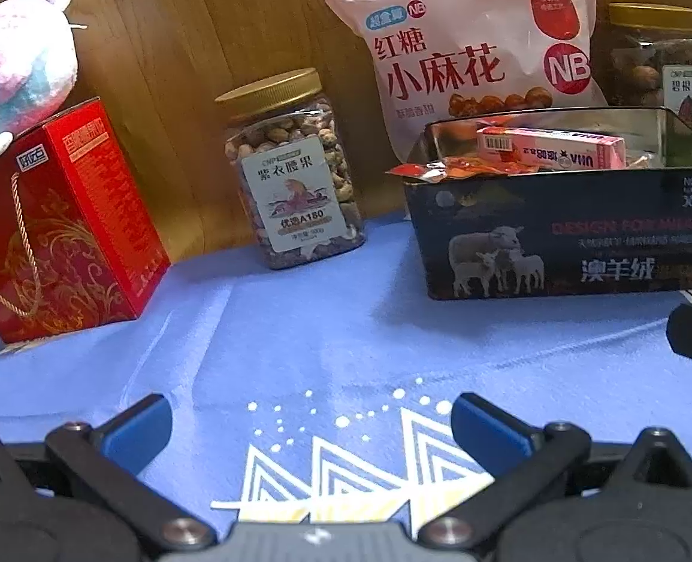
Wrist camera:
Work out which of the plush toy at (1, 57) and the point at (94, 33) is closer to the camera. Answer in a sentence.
Looking at the plush toy at (1, 57) and the point at (94, 33), the camera sits closer to the plush toy at (1, 57).
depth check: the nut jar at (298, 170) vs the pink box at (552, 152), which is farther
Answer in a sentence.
Between the nut jar at (298, 170) and the pink box at (552, 152), the one lying at greater depth is the nut jar.
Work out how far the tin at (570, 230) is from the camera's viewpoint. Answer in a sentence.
The image puts the tin at (570, 230) at a depth of 23.4 centimeters.
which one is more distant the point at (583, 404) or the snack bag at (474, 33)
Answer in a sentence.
Of the two, the point at (583, 404) and the snack bag at (474, 33), the farther is the snack bag at (474, 33).
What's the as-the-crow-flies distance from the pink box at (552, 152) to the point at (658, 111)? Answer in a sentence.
The 3D distance between the pink box at (552, 152) and the point at (658, 111) comes to 12.0 centimeters.
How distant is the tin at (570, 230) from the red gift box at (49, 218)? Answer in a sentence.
In the real scene, the red gift box at (49, 218) and the tin at (570, 230) are separated by 39.6 centimeters, point to point.
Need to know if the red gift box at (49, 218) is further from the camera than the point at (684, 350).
yes
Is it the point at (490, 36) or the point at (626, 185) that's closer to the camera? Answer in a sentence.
From the camera's viewpoint, the closer of the point at (490, 36) and the point at (626, 185) is the point at (626, 185).
